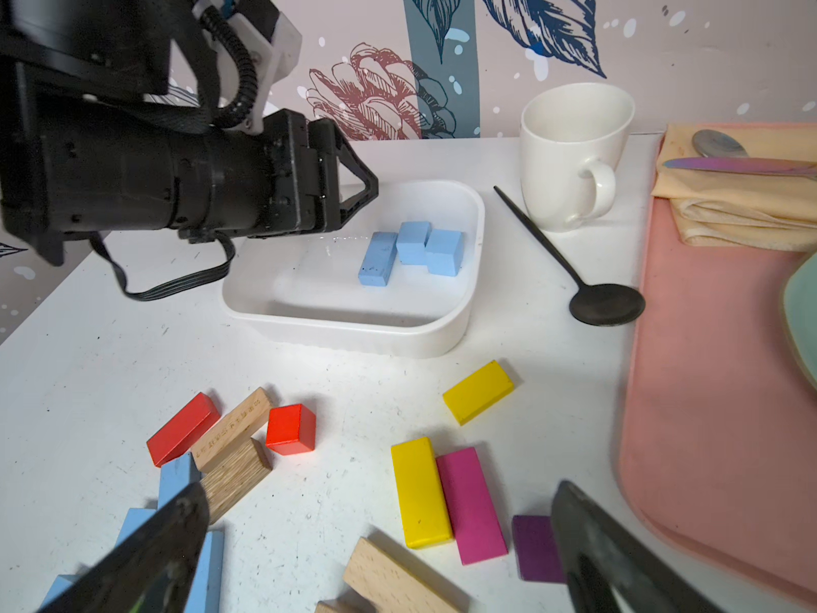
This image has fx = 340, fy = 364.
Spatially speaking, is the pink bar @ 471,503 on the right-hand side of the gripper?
yep
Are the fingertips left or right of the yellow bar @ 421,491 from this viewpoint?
left
